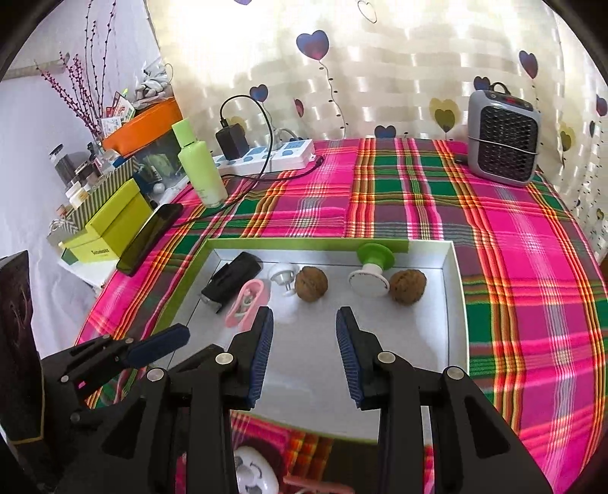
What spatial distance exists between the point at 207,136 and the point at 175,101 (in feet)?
0.45

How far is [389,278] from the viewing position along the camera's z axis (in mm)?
191

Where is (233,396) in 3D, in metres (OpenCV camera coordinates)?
(-0.022, 0.045, 0.063)

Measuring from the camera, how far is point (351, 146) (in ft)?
1.29

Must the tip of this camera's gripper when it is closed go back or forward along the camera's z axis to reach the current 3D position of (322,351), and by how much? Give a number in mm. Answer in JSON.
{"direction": "forward", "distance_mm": 37}

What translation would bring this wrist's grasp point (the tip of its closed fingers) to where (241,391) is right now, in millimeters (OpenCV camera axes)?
(-21, 8, -64)

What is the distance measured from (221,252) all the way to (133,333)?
15.8cm

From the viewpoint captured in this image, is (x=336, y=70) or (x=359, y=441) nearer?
(x=359, y=441)

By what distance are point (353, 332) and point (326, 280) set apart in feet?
0.31

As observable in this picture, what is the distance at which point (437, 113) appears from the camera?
1.152 ft

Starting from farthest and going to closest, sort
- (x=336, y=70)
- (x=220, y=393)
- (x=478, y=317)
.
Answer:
1. (x=336, y=70)
2. (x=478, y=317)
3. (x=220, y=393)

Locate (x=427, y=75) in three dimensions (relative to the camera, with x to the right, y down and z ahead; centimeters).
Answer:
(23.9, -34.2, 29.9)

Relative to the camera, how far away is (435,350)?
140 mm

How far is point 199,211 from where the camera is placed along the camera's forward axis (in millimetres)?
366

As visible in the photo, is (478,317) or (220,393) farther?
(478,317)

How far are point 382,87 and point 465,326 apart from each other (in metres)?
0.43

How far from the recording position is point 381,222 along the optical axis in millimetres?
240

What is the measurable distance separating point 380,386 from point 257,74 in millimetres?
563

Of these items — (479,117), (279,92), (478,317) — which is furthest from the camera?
(279,92)

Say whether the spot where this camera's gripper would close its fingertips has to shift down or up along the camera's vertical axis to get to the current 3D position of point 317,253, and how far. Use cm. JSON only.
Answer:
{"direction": "up", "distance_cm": 3.8}

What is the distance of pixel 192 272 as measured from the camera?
0.22 meters

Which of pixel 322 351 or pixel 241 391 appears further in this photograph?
pixel 322 351

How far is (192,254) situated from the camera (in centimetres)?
28.9

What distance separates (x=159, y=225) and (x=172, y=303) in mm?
221

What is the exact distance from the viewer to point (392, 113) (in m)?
0.38

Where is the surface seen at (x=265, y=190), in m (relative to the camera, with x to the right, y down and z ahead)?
(-0.057, -0.098, 0.347)

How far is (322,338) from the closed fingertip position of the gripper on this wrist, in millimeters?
54
